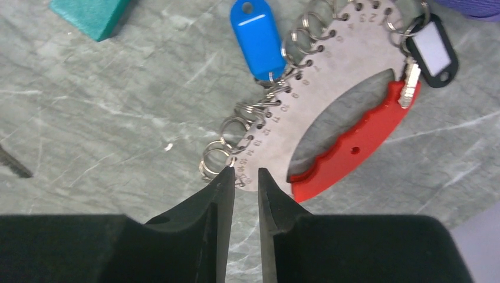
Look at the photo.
> Mirror the photo across its vertical centre line. From the black tag at [429, 45], which way is the teal block at [94, 15] now, left or right?
[1] left [2] right
2
> To help someone find the teal block at [94, 15], should I tell them to look left of the black tag at [429, 45] in the image?
[1] no [2] yes
2
